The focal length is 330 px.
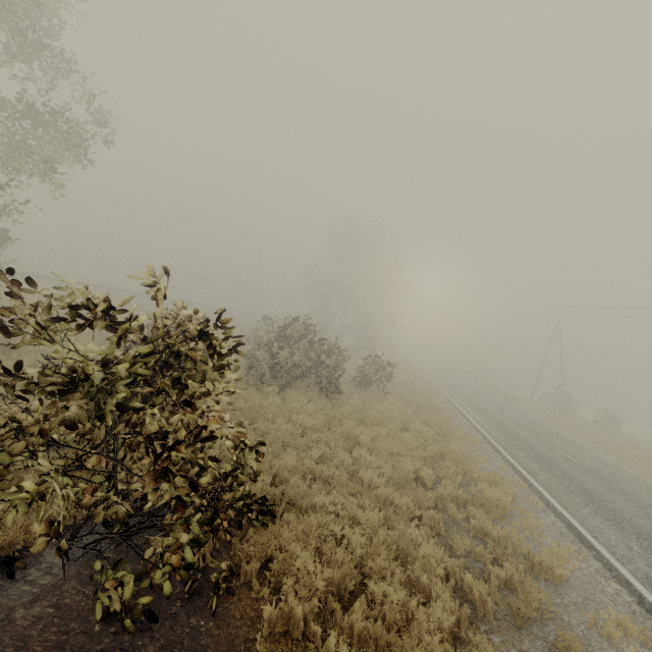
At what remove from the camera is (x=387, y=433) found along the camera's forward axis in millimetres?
12156

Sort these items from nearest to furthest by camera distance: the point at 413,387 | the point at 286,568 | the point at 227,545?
1. the point at 286,568
2. the point at 227,545
3. the point at 413,387

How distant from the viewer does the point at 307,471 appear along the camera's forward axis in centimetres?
767

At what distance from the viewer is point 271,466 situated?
297 inches

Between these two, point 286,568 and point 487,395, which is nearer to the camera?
point 286,568

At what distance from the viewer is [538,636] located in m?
4.73

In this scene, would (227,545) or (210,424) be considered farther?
(227,545)

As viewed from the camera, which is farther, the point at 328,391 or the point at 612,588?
the point at 328,391

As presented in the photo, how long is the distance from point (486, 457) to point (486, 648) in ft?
32.0

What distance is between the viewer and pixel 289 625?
4.06 m

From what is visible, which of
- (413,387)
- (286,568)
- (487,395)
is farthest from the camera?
(487,395)

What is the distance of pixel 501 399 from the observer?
108 feet

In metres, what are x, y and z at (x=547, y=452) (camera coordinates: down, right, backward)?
(5.80, 10.14, -14.91)

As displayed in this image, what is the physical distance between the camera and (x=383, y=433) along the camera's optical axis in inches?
464

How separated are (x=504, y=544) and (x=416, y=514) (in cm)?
206

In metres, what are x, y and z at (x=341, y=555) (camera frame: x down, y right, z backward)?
(3.55, 0.24, -5.04)

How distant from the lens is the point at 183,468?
3570mm

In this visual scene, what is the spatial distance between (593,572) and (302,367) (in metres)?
11.6

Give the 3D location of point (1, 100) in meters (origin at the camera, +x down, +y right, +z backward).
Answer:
(-7.87, -11.32, -11.38)

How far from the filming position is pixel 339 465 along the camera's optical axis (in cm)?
845

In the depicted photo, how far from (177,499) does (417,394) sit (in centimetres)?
1916
